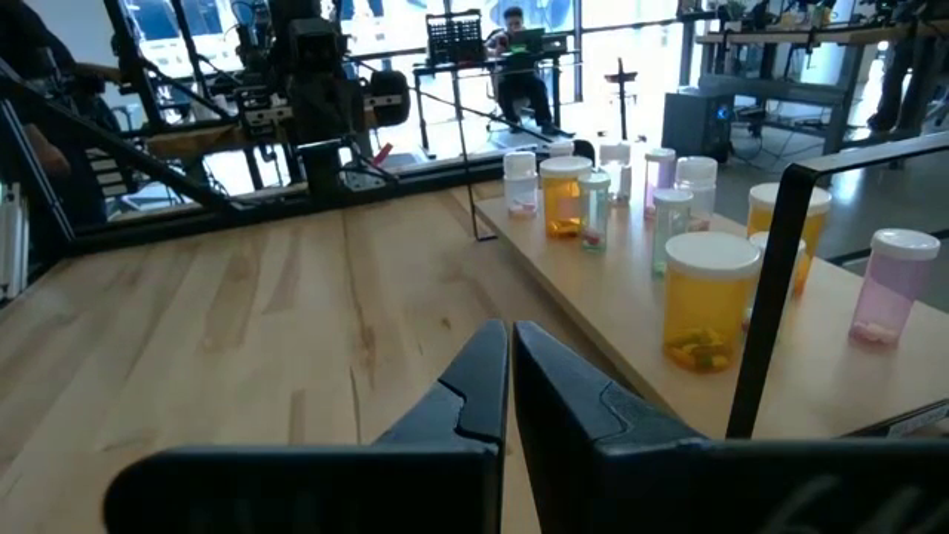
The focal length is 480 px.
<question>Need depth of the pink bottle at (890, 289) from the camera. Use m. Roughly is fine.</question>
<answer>It's about 0.26m away.</answer>
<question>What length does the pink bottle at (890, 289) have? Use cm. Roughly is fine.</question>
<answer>I'd say 7cm.</answer>
